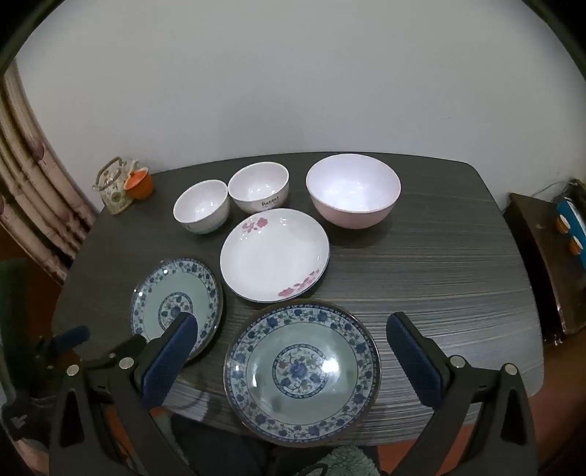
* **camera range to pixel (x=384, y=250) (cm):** 33.4
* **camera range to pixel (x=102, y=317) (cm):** 33.0
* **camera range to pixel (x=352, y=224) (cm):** 31.4
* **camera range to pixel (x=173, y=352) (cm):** 7.9
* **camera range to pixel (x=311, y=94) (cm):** 40.2
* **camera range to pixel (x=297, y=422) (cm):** 20.6
